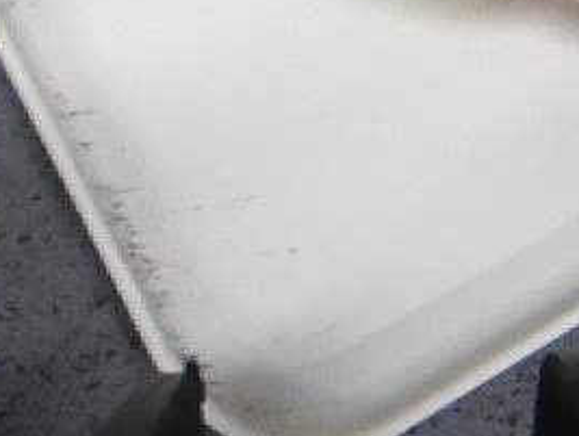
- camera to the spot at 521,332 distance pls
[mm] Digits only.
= 215
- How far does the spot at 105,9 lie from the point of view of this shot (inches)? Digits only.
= 8.6
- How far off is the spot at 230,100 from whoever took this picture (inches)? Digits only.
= 8.6
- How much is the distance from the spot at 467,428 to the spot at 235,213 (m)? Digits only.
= 0.063
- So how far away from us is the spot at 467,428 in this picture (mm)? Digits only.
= 213
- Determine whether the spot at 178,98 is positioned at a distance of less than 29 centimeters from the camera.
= yes
